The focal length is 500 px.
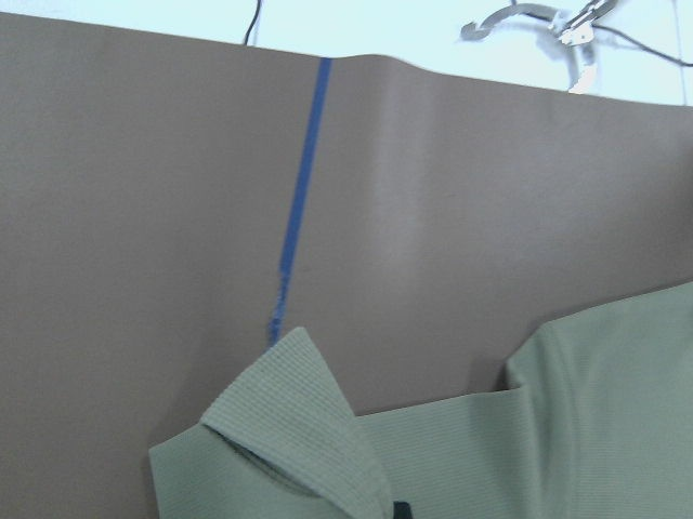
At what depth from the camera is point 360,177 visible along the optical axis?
405 millimetres

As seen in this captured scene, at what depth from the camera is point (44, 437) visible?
0.332m

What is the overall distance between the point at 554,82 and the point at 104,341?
1.493ft

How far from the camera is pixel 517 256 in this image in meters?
0.405

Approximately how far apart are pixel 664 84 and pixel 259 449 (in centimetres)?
51.0

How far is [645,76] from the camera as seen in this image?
50.0 centimetres

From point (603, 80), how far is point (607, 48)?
0.144ft

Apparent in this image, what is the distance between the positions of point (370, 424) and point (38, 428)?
0.221 m

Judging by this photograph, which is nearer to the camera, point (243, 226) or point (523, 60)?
point (243, 226)

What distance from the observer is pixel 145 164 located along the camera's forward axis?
396 mm

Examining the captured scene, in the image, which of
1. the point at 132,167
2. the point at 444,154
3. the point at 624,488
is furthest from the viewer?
the point at 444,154

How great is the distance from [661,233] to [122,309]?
0.431 metres

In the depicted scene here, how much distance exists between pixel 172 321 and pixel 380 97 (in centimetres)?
24.4

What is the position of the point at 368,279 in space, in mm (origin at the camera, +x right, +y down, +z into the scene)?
(17, 13, 392)

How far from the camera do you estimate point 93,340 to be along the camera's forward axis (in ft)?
1.167

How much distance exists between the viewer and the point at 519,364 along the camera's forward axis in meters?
0.364

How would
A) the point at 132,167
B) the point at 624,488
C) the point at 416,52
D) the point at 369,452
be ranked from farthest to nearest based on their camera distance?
the point at 416,52, the point at 132,167, the point at 624,488, the point at 369,452

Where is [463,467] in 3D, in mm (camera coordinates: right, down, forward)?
(77, 135, 331)

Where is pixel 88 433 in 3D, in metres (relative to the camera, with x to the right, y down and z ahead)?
(-0.172, 0.114, 0.334)

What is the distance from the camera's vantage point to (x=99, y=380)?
0.347 m

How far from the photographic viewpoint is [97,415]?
33.8cm

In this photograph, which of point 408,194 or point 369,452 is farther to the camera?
point 408,194

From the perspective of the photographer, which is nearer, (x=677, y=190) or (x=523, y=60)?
(x=677, y=190)
